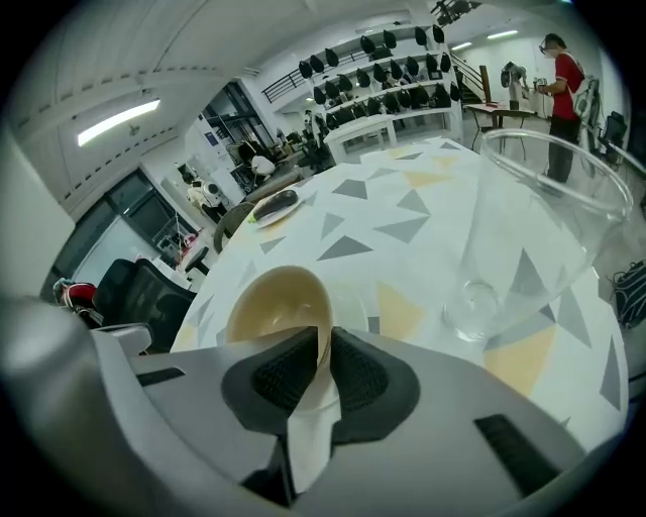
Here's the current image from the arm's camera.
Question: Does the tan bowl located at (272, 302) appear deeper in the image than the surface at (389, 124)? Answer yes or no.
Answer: No

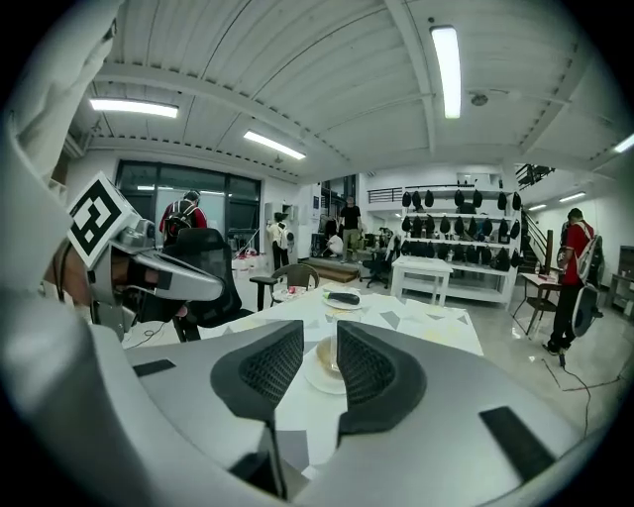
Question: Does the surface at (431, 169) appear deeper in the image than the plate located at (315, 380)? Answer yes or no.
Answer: Yes

